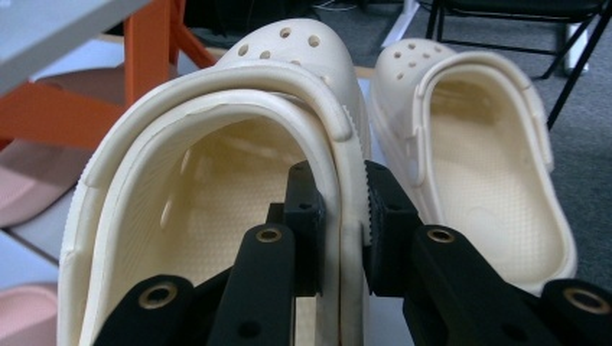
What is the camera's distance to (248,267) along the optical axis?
0.203 ft

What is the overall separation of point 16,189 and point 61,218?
1.77 inches

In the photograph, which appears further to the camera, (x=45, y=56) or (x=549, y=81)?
(x=549, y=81)

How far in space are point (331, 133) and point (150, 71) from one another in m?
0.18

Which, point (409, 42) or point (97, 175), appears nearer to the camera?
point (97, 175)

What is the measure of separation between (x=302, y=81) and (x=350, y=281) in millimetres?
56

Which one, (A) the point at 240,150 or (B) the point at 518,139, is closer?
(A) the point at 240,150

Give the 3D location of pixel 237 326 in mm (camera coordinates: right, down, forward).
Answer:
(-11, 24, 49)

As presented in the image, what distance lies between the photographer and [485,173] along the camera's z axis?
238 millimetres

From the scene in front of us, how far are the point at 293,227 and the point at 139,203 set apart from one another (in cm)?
5.6

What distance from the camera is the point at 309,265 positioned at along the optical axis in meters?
0.08

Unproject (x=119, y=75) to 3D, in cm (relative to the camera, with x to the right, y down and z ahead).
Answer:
(-20.3, -10.6, 34.0)

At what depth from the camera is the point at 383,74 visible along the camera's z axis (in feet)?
0.95

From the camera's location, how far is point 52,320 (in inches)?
8.07

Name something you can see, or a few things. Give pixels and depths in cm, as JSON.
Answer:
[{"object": "rack", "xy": [145, 65], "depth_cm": 21.3}]

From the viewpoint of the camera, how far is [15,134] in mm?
160

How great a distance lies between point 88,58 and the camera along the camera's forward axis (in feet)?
1.68

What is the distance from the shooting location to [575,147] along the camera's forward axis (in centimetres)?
100.7
